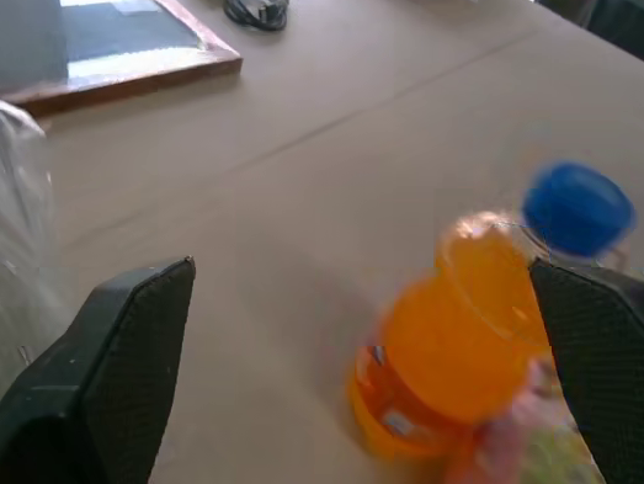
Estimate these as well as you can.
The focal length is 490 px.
[request] What's the distance from my viewpoint to the spot at pixel [329, 89]? Report lengths in millimeters.
[reply] 422 mm
[request] farther from camera: the spot at pixel [286, 366] or the spot at pixel [184, 297]?
[reply] the spot at pixel [286, 366]
[request] Let me know the depth of the spot at pixel [144, 42]. Report lengths in millimeters.
[reply] 372 mm
[request] Along the viewing direction, how far away is the spot at pixel [32, 91]? Report lengths in millimeters.
[reply] 296 mm
[request] Guess how far the spot at pixel [219, 218] is from the lens. Report lengths in millimeters.
[reply] 293 mm
[request] Does the spot at pixel [127, 221] fall at a range of less than 450 mm from the camera? True or false?
[reply] true
[request] So how far is the spot at pixel [219, 218] from the spot at pixel [329, 89]? Report lengths in millimeters.
[reply] 187 mm
[request] how far is the spot at pixel [144, 42] from the spot at pixel [32, 91] in real life
Report lengths in millimeters.
[reply] 106 mm
